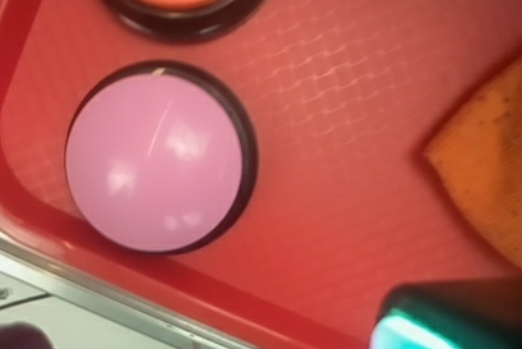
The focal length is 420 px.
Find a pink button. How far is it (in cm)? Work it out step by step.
Location: (161, 166)
Endpoints: (67, 157), (255, 157)
Apparent size = 255 - 67 = 188 px
Actual size: about 7.5 cm
Distance = focal length * actual size / apparent size = 420 * 7.5 / 188 = 16.8 cm
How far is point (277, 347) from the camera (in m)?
0.201
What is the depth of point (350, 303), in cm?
21.2
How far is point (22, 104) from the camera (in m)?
0.192
